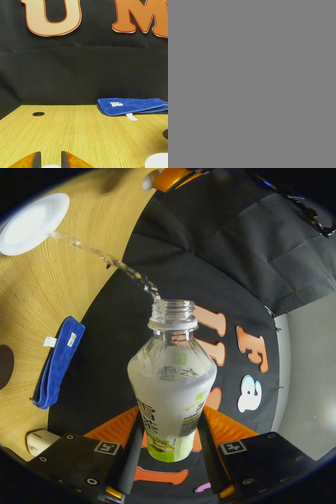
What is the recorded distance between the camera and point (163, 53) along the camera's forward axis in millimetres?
647

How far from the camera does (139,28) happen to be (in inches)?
24.00

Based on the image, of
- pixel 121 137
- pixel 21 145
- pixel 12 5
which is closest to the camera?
pixel 21 145

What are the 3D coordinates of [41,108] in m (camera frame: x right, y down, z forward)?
(-0.211, 0.138, 0.660)

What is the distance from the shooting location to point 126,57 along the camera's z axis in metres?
0.651

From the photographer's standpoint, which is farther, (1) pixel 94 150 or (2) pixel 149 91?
(2) pixel 149 91

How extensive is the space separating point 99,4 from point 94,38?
0.210m

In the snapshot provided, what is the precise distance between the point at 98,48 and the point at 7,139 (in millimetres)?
564

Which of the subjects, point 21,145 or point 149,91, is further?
point 149,91

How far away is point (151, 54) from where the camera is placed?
64.7 centimetres

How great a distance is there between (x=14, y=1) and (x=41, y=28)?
26.0 cm

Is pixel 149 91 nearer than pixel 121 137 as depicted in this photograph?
No

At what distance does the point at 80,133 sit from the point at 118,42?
19.30 inches

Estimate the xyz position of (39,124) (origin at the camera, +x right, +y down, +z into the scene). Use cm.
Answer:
(-16.3, 16.9, 47.7)

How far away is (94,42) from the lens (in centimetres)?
63.4

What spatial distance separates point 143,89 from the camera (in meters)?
0.696

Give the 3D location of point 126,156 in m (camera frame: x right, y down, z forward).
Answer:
(0.115, 0.193, 0.288)

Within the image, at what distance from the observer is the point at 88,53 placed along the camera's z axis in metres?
0.647

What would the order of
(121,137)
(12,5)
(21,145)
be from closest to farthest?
(21,145)
(121,137)
(12,5)

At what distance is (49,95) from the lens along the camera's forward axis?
2.253ft

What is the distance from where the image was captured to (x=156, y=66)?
66.8 centimetres

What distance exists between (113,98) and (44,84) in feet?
1.179

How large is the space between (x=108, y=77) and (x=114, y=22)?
12.05 inches
